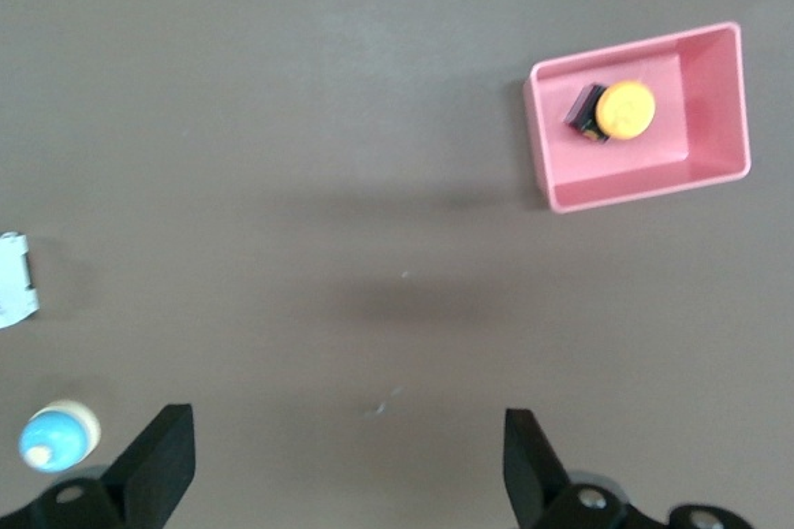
Does the yellow button measure less than 64 millimetres from side to side? (yes/no) -> yes
Tell me: the pink tray or the yellow button, which is nearer the camera? Answer in a sentence. -> Of the pink tray and the yellow button, the lower depth value goes to the yellow button.
Distance between the pink tray @ 693,145 and the yellow button @ 626,104 please
Answer in a sentence. -> In the real scene, the pink tray @ 693,145 and the yellow button @ 626,104 are separated by 118 millimetres, point to point.
